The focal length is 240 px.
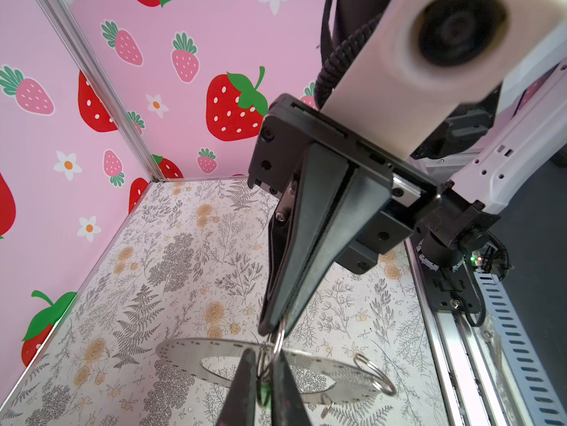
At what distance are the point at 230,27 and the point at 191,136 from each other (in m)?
0.294

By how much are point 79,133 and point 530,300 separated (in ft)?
3.175

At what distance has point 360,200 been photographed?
113mm

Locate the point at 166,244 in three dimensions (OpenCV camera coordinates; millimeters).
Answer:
(-298, 75, 578)

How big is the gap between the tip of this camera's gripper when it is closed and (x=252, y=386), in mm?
22

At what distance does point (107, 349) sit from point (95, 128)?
1.689 ft

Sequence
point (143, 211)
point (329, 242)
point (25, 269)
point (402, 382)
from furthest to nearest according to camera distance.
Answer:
point (143, 211), point (25, 269), point (402, 382), point (329, 242)

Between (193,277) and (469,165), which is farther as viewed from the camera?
(193,277)

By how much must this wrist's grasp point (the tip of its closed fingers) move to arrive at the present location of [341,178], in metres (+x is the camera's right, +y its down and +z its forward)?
(0.035, -0.070, 0.023)

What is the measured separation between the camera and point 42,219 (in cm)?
47.1

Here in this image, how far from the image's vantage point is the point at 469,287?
0.425 m

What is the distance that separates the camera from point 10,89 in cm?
42.9

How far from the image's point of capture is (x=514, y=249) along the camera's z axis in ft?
1.549

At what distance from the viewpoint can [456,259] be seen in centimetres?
43.2

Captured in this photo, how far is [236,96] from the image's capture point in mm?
610

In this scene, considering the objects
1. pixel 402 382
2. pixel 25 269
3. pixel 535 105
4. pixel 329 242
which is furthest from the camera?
pixel 25 269

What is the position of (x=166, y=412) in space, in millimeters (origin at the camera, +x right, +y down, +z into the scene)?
(-184, 294, 348)

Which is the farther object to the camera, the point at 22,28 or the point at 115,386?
the point at 22,28

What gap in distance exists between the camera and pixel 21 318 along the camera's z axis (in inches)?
16.65

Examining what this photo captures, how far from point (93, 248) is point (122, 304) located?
0.204 metres

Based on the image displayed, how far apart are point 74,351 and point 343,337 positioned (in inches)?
20.20

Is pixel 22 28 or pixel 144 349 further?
pixel 22 28

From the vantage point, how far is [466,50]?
0.255 feet

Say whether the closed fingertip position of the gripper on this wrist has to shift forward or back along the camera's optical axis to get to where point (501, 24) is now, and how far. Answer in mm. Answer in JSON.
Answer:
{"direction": "back", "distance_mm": 21}

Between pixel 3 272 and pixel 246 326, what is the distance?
0.470 meters

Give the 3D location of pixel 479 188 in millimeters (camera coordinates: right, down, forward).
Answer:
(264, -30, 348)

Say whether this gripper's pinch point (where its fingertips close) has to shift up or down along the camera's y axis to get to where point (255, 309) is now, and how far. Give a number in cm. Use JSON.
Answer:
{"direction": "down", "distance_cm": 11.8}
